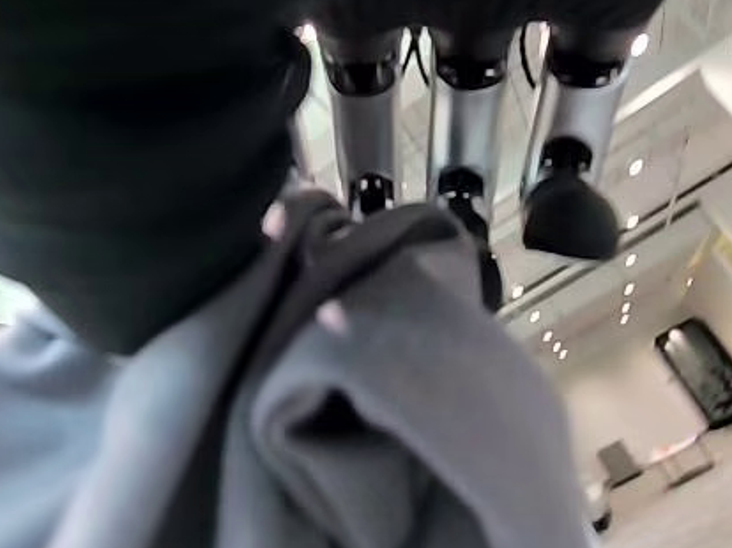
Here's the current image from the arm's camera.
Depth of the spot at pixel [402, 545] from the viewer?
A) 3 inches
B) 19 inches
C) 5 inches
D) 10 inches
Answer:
A)
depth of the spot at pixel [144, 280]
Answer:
3 inches
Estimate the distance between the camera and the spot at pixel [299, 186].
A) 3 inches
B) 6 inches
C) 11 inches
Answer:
A)
